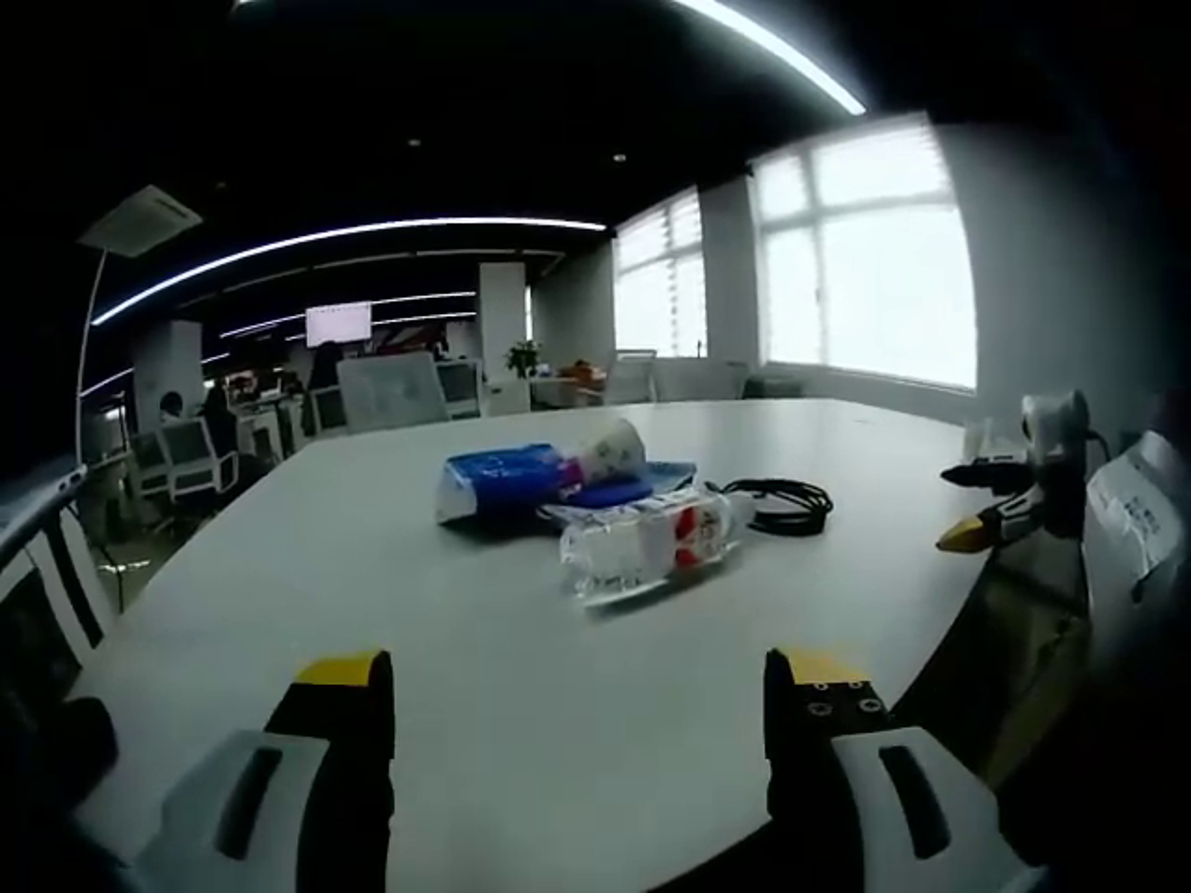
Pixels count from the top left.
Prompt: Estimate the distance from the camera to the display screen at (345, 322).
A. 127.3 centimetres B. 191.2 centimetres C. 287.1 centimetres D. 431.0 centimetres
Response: C

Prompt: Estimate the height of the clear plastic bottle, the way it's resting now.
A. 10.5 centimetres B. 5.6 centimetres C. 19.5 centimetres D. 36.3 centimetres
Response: B

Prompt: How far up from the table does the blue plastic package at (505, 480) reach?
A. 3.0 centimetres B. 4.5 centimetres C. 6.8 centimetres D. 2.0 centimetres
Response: C

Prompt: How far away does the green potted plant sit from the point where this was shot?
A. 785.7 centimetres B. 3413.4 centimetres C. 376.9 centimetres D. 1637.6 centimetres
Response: C

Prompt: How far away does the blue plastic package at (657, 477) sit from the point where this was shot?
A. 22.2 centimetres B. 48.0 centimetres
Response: B

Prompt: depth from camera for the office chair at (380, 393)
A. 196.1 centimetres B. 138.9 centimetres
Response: B

